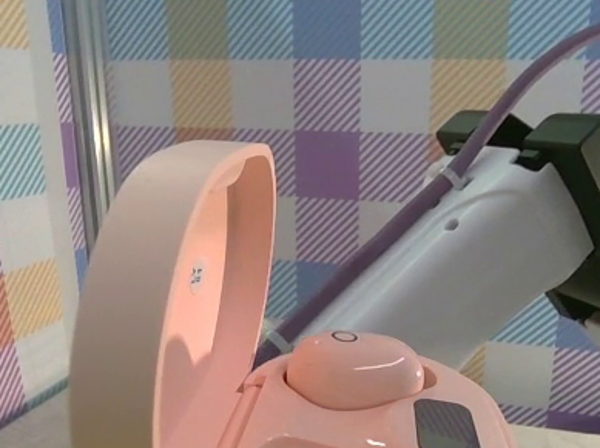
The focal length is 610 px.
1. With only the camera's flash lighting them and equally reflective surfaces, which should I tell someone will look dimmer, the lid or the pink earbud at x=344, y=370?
the pink earbud
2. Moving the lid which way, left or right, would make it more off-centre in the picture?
left
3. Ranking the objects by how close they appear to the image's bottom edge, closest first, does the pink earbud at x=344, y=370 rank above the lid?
yes
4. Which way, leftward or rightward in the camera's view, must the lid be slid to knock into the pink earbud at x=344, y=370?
rightward
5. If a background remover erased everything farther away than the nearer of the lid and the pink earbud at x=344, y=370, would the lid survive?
yes
